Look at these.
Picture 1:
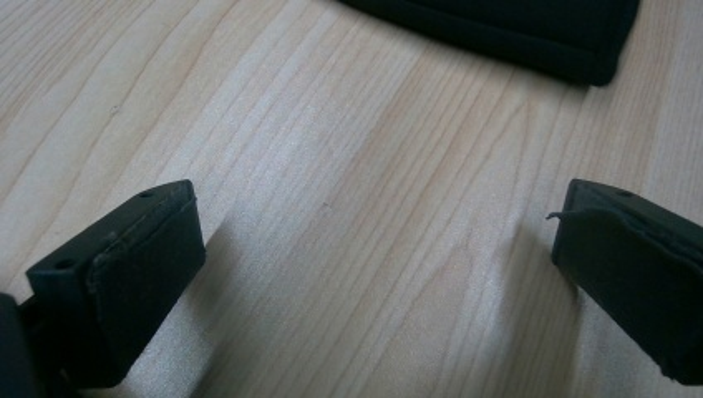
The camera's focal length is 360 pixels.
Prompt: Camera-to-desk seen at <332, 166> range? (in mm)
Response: 106

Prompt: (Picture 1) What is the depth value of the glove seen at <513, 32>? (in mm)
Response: 114

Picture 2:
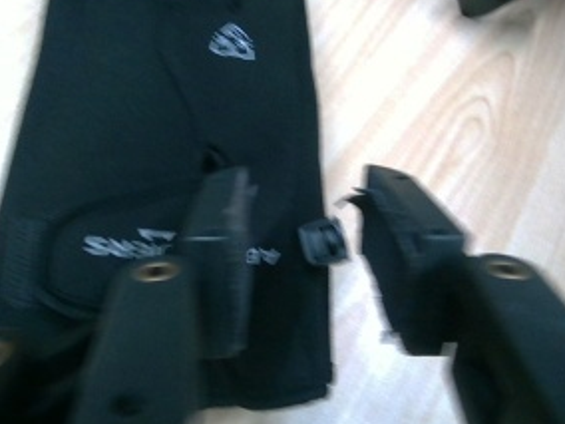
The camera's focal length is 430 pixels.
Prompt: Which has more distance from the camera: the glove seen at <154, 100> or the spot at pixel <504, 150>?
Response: spot at pixel <504, 150>

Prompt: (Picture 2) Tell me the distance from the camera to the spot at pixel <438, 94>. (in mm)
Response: 202

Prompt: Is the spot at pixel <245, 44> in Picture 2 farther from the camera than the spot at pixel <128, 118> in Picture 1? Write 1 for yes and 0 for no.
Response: 1

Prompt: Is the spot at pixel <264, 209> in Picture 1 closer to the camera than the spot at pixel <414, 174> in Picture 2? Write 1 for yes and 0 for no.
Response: 1

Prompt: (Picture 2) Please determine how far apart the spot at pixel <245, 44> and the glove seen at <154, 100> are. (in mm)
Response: 45

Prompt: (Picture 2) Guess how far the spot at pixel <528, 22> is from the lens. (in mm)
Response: 236

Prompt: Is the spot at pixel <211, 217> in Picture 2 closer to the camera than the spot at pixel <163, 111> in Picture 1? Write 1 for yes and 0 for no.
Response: 1

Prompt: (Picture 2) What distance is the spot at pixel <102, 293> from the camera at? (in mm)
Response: 125

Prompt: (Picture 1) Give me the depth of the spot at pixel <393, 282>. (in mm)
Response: 93

